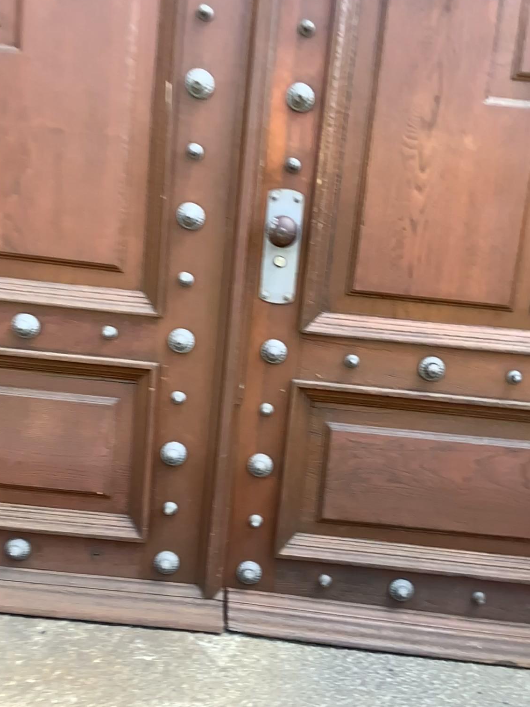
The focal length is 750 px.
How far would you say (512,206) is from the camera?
1.80 metres

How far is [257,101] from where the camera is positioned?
1.78 m

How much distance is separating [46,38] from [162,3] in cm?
29

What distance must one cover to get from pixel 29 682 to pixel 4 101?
1341mm

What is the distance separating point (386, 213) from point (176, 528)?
973mm

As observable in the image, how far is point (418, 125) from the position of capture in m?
1.78

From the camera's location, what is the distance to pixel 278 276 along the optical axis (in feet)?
6.07

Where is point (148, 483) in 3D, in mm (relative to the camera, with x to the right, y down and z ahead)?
(-304, 339, 1958)

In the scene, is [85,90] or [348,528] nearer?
[85,90]

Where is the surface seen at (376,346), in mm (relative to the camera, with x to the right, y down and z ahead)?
(280, -18, 1874)

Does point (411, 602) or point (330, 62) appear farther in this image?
point (411, 602)

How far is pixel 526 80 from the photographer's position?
1756 millimetres

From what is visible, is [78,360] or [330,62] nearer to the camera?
[330,62]

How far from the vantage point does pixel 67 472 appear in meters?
1.96

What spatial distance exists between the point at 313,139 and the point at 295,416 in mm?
686

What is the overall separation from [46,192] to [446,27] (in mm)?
1032

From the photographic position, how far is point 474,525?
76.1 inches

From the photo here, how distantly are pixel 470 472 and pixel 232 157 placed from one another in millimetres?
994

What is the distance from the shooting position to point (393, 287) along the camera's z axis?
1853 mm

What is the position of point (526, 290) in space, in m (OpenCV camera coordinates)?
(0.65, -0.16, 1.83)

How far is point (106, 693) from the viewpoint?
1.63m
